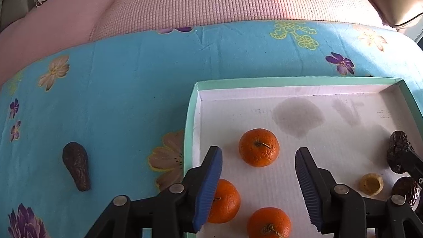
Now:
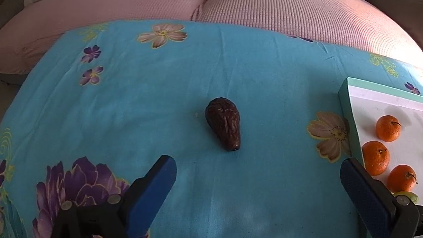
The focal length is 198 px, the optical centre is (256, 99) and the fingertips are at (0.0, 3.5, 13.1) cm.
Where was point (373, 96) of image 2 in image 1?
[252, 93]
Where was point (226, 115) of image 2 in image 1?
[71, 162]
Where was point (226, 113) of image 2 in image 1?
[70, 160]
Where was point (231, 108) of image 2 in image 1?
[75, 153]
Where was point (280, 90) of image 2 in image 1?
[129, 115]
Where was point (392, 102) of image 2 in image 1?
[291, 94]
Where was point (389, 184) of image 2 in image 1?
[250, 234]
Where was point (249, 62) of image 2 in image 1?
[108, 86]
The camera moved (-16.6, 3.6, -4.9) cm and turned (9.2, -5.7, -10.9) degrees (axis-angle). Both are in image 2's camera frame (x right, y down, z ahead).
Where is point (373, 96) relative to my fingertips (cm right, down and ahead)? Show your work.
Match in image 1: (252, 93)
Lens distortion: too large to triangulate
Estimated depth ~ 26.8 cm
Right of the camera ~ 18.0 cm
Down from the camera ~ -0.5 cm
Offset = (right, down, depth) - fingertips = (18.0, -0.5, 26.8) - (0.0, 3.5, 13.1) = (18.0, -4.0, 13.7) cm
Would the fingertips close on that exact spot? no
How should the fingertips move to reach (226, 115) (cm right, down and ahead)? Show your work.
Match in image 1: (71, 162)
Lens distortion: too large to triangulate
Estimated depth ~ 19.1 cm
Right of the camera = (x - centre x) * depth / focal length = (226 - 256) * 19.1 / 198 = -2.9 cm
Down from the camera = (y - centre y) * depth / focal length = (115 - 99) * 19.1 / 198 = 1.5 cm
Offset = (right, down, depth) - fingertips = (-2.9, 1.5, 19.1) - (0.0, 3.5, 13.1) = (-2.9, -2.0, 6.0) cm
Would the fingertips close on that exact spot? no
